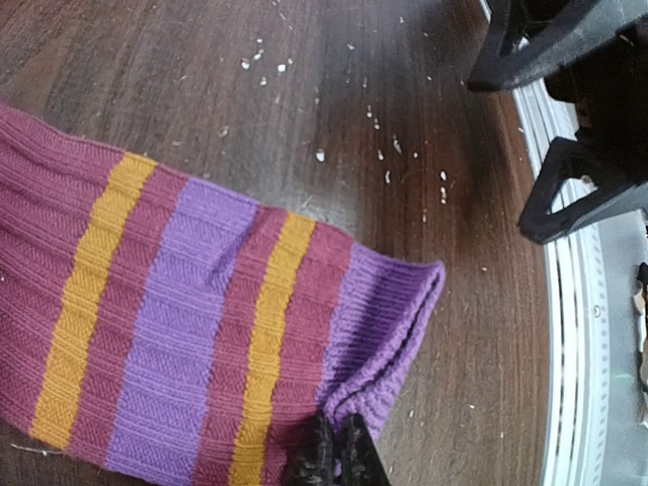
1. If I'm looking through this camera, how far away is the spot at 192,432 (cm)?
approx. 7.3 cm
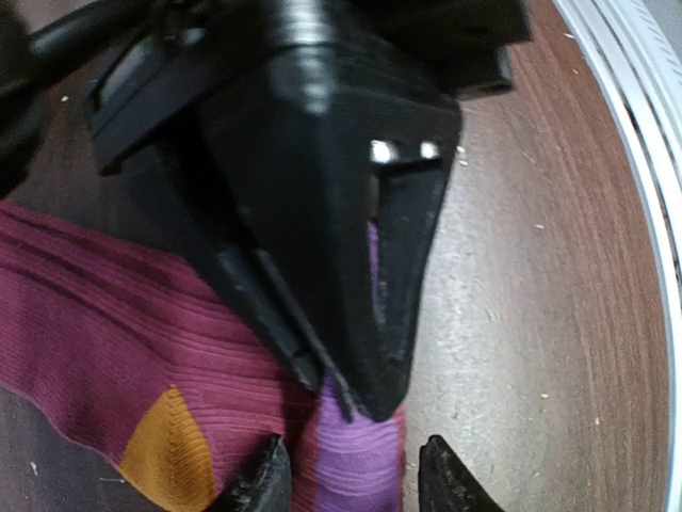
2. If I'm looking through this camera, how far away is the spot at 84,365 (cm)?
approx. 9.1 cm
